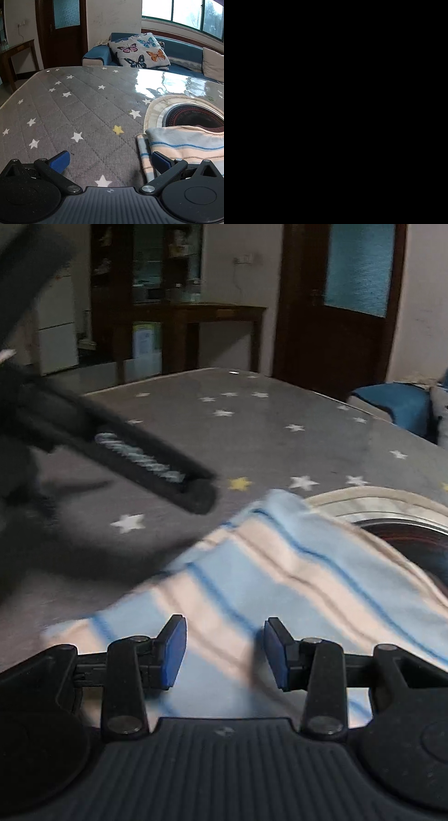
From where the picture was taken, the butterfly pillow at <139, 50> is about 128.2 cm away.
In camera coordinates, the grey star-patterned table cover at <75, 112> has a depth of 27.5 cm.
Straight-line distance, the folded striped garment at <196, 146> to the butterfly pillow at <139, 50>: 133.3 cm.
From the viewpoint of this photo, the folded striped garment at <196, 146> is 18.7 cm away.
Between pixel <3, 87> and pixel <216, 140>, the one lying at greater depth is pixel <3, 87>.
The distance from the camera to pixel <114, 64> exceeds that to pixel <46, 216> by 133.1 cm.
